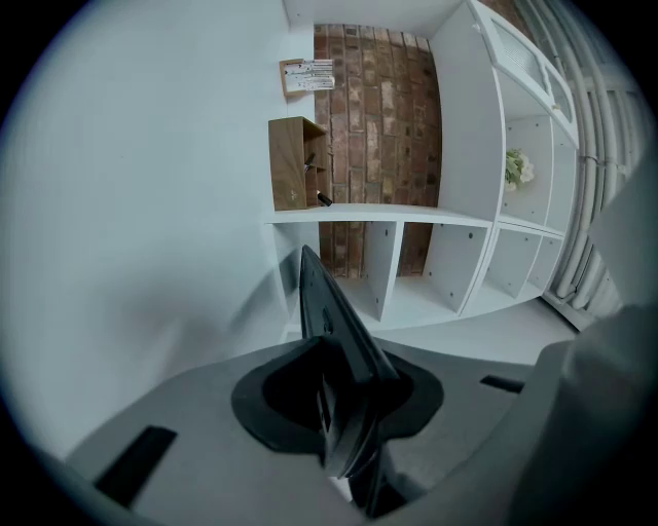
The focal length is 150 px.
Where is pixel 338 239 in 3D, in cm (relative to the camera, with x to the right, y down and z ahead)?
(3.4, -8.6, 61.4)

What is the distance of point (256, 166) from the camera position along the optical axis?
0.234 m

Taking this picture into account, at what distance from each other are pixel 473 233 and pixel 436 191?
298 mm

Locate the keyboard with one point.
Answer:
(328,307)

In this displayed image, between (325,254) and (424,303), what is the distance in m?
0.408

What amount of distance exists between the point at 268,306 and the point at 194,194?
23.4cm

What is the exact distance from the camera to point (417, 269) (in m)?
0.671

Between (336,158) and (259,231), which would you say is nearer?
(259,231)

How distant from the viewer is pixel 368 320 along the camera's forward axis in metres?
0.391

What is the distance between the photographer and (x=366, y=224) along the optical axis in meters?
0.588

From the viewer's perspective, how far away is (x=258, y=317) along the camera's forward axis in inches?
9.88

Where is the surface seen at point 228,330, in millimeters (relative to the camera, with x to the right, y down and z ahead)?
(-131, 89, 171)

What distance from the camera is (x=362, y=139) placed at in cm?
45.8

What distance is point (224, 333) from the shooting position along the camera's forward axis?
16.3 centimetres

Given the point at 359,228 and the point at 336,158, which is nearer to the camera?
the point at 336,158

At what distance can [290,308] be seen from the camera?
39.7 centimetres

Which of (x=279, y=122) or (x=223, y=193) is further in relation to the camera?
(x=279, y=122)

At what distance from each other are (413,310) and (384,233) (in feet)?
0.818
